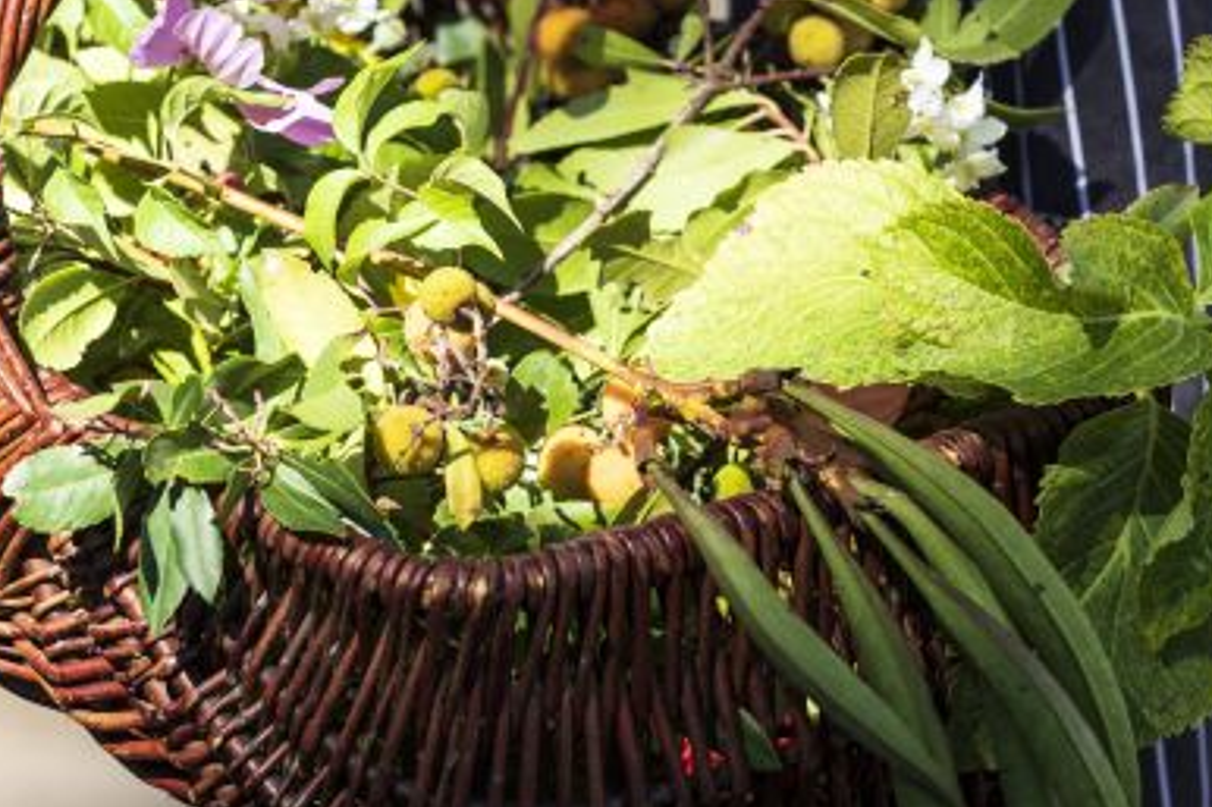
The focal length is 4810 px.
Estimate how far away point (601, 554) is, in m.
1.553
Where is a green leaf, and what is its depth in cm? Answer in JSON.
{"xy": [1116, 551], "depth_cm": 159.8}
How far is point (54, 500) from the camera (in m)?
1.564
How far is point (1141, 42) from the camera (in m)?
1.900
